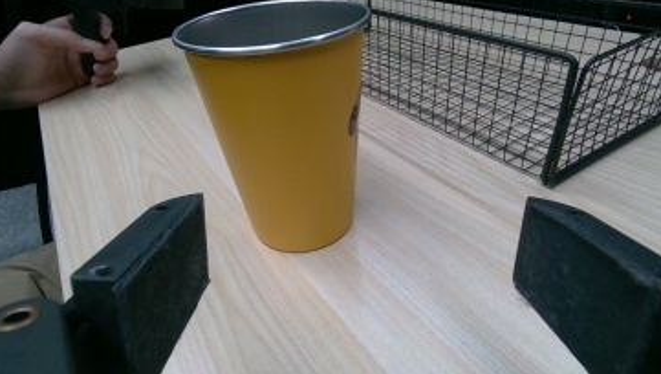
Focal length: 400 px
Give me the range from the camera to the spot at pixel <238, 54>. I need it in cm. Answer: 14 cm
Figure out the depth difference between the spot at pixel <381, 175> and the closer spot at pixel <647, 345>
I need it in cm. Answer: 20 cm
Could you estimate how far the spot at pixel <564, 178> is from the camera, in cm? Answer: 25 cm
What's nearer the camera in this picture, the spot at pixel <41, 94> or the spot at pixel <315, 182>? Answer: the spot at pixel <315, 182>
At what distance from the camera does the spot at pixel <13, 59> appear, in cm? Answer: 38 cm
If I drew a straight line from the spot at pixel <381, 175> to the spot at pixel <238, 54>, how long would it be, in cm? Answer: 15 cm
